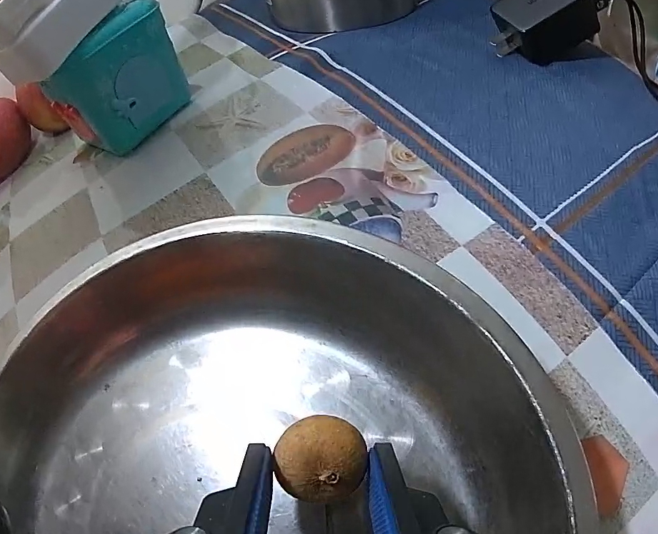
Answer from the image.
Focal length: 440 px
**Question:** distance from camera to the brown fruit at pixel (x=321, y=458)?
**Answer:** 10.6cm

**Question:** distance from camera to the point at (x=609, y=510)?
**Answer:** 10.8cm

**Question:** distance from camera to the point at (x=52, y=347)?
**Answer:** 15.7cm

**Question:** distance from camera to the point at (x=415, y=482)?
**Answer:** 12.8cm

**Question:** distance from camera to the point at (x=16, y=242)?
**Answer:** 23.8cm

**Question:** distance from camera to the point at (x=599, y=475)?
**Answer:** 11.6cm

